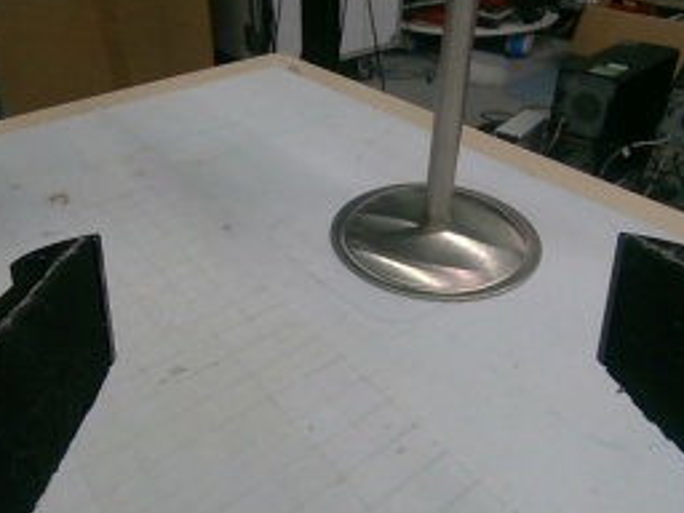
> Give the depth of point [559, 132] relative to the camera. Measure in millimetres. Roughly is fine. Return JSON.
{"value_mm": 1756}
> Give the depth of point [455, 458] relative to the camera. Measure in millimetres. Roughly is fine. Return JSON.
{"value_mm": 278}
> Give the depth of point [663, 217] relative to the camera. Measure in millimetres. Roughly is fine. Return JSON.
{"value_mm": 453}
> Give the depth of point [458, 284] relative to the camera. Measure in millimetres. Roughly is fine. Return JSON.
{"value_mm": 376}
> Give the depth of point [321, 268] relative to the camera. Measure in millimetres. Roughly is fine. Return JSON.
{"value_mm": 397}
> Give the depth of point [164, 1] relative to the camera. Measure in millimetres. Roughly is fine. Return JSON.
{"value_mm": 1962}
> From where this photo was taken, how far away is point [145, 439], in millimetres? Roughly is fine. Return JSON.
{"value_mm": 281}
